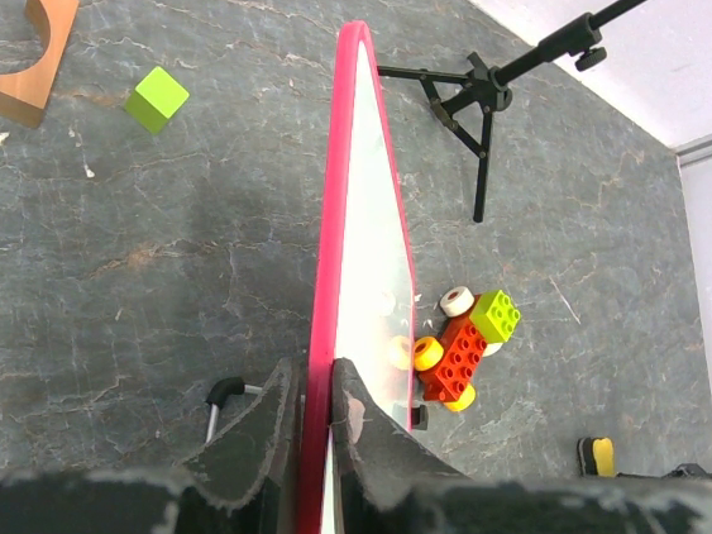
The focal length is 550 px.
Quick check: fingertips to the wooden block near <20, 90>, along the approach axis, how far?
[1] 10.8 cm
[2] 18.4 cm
[2] 18.4 cm
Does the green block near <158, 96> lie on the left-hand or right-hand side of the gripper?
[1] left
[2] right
[1] left
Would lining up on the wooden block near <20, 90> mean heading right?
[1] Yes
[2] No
[2] No
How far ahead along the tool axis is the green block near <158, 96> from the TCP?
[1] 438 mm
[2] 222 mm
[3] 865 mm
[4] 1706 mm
[2] 222 mm
